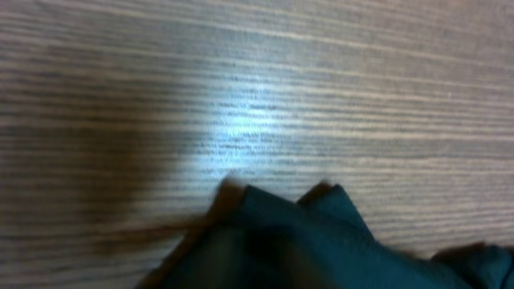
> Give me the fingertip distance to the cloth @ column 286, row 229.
1.7 cm
